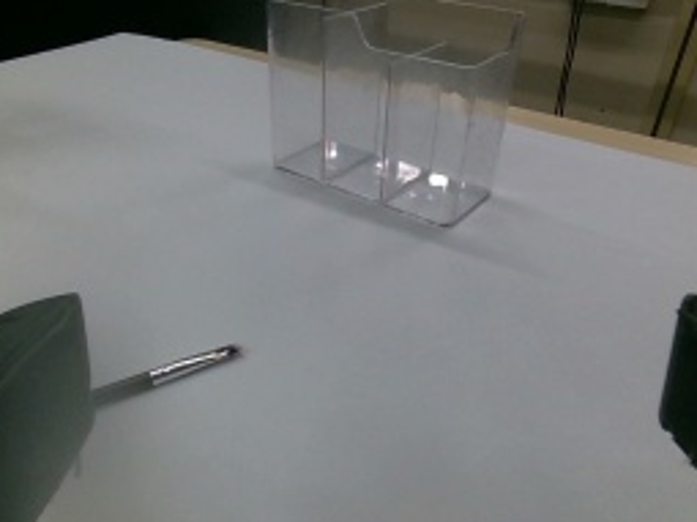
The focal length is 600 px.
**Question:** Which of the point at column 34, row 334 and the point at column 638, row 318 is the camera farther from? Return JSON.
**Answer:** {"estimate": "point at column 638, row 318"}

**Question:** Distance from camera to the point at column 507, row 269: does it exceed 7.9 in? Return JSON.
**Answer:** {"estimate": true}

**Question:** Range to the point at column 198, row 326? Measure in inches. Return JSON.
**Answer:** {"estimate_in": 9.6}

**Question:** Between the point at column 638, row 318 and the point at column 507, row 269, how far is it? Measure in inches. Return JSON.
**Answer:** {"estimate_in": 2.4}

**Question:** For this image, determine the depth of the point at column 498, row 83. Measure in inches. Return JSON.
**Answer:** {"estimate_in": 11.7}

